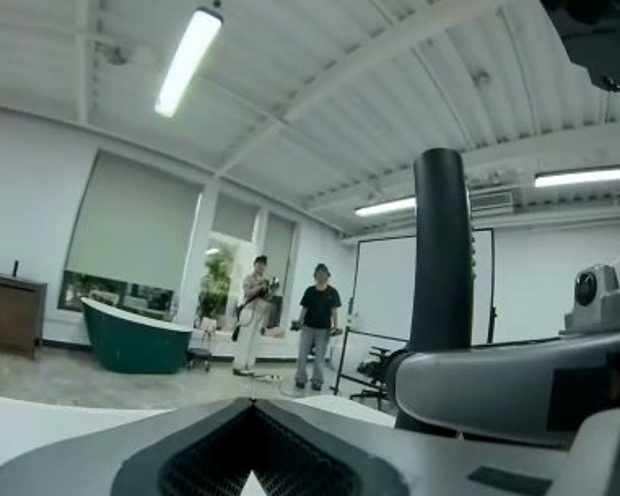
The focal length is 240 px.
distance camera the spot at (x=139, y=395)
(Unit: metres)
1.40 m.
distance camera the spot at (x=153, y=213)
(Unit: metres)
2.71 m.
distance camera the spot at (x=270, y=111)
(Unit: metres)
2.27 m.
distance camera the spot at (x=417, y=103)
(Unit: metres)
2.08 m.
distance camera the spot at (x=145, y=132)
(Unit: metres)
2.43 m.
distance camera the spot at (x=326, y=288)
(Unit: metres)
2.95 m.
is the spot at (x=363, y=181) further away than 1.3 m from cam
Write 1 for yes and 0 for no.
1
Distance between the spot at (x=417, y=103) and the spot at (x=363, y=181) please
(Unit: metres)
1.25 m.
